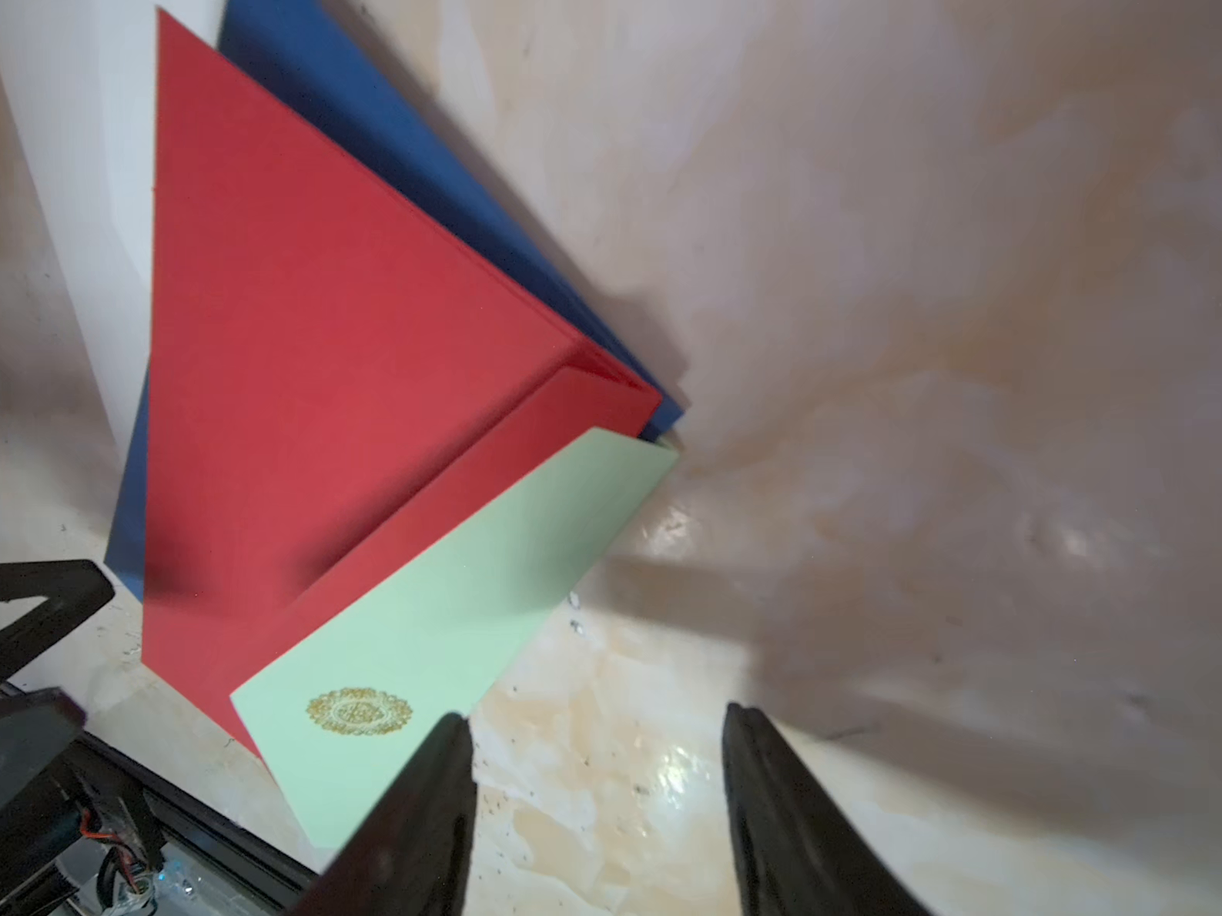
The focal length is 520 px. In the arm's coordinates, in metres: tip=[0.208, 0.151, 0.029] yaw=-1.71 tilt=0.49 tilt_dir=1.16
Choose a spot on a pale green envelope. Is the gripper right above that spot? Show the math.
Pale green envelope: at (453, 590)
Going straight down, the gripper lands at: (646, 663)
Offset right in the image: about -0.043 m
Offset up in the image: about 0.011 m
Image right, in the arm's axes = (cos(yaw), sin(yaw)) = (cos(-1.71), sin(-1.71)) = (-0.139, -0.990)
Image up, in the arm's axes = (-sin(yaw), cos(yaw)) = (0.990, -0.139)
Move = offset right * image right + offset up * image up = -0.043 * (-0.139, -0.990) + 0.011 * (0.990, -0.139) = (0.017, 0.041) m
New position = tip + move = (0.208, 0.151) + (0.017, 0.041) = (0.225, 0.192) m
Distance to move = sqrt(0.017^2 + 0.041^2) = 0.044 m
Lined up (within 0.02 m)? 0.044 >= 0.02, so no
